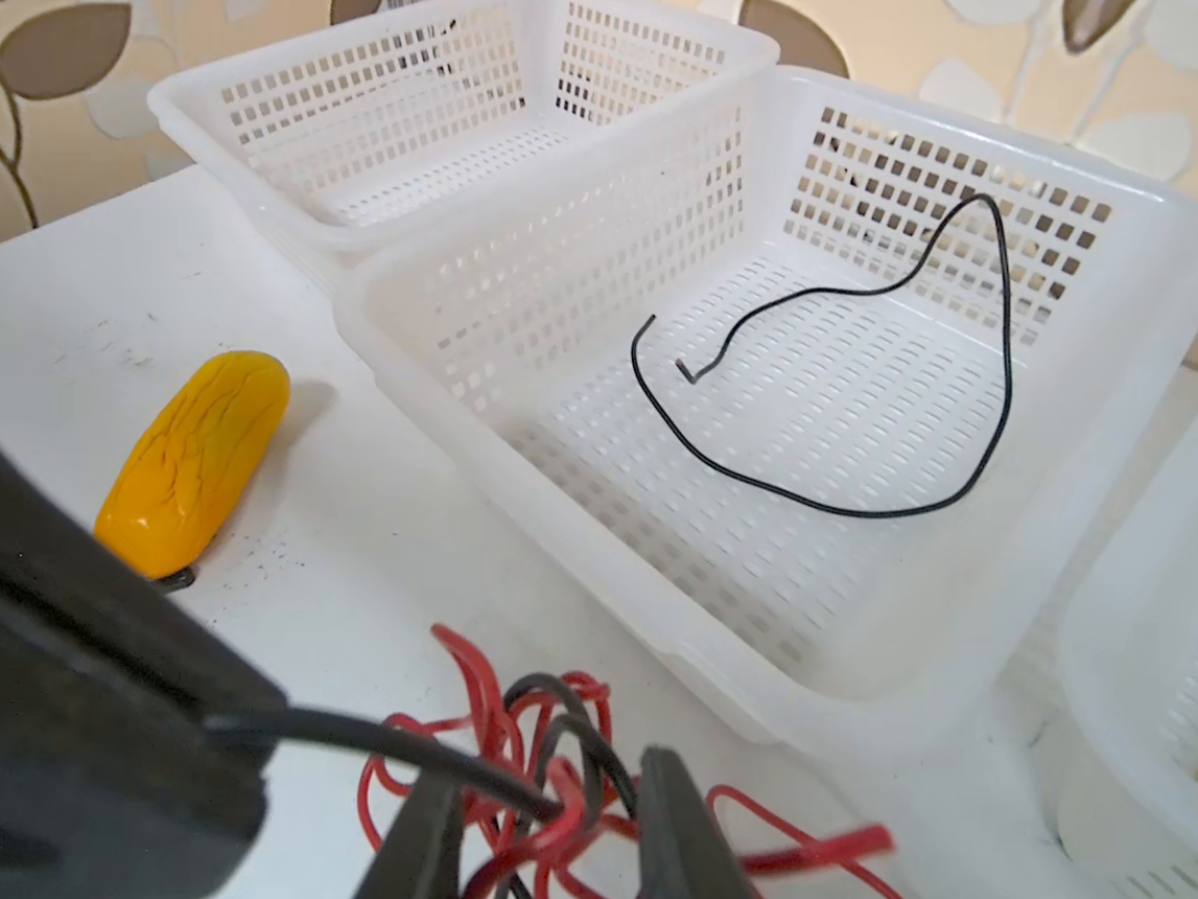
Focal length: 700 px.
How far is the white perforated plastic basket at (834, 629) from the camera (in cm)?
26.8
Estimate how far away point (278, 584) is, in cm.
31.9
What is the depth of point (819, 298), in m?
0.45
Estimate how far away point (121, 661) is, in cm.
6.2
